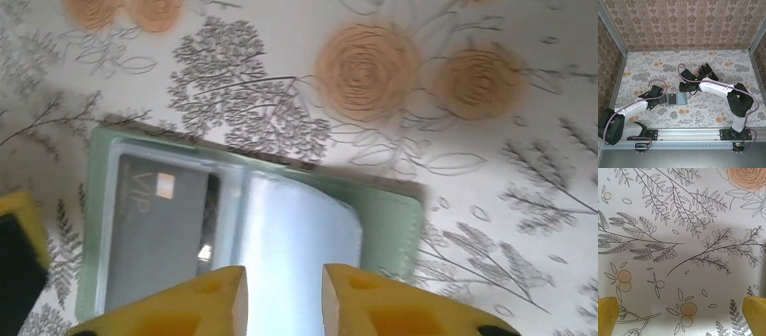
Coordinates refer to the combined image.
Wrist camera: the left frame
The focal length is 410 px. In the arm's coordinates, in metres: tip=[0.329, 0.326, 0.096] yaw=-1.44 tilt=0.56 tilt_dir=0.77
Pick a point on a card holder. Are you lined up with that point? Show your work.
Card holder: pixel (397, 223)
Spot straight below the gripper: (350, 215)
Offset right in the image ≈ 0.019 m
Offset up in the image ≈ -0.002 m
Image right, in the arm's axes = (cos(yaw), sin(yaw)) = (cos(-1.44), sin(-1.44)) = (0.130, -0.991)
Image up, in the arm's axes = (-sin(yaw), cos(yaw)) = (0.991, 0.130)
Move = offset right * image right + offset up * image up = 0.019 * (0.130, -0.991) + (-0.002) * (0.991, 0.130) = (0.000, -0.019) m
Goal = tip + move = (0.329, 0.326) + (0.000, -0.019) = (0.329, 0.307) m
Distance to move = sqrt(0.000^2 + (-0.019)^2) = 0.019 m
Lined up (within 0.02 m)? 0.019 < 0.02, so yes
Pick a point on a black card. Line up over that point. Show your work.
Black card: pixel (157, 212)
Spot straight below the gripper: (350, 215)
Offset right in the image ≈ -0.087 m
Offset up in the image ≈ -0.002 m
Image right, in the arm's axes = (cos(yaw), sin(yaw)) = (cos(-1.44), sin(-1.44)) = (0.130, -0.991)
Image up, in the arm's axes = (-sin(yaw), cos(yaw)) = (0.991, 0.130)
Move = offset right * image right + offset up * image up = -0.087 * (0.130, -0.991) + (-0.002) * (0.991, 0.130) = (-0.013, 0.086) m
Goal = tip + move = (0.329, 0.326) + (-0.013, 0.086) = (0.316, 0.412) m
Distance to move = sqrt((-0.013)^2 + 0.086^2) = 0.087 m
Lined up to begin with (within 0.02 m)? 0.087 >= 0.02, so no
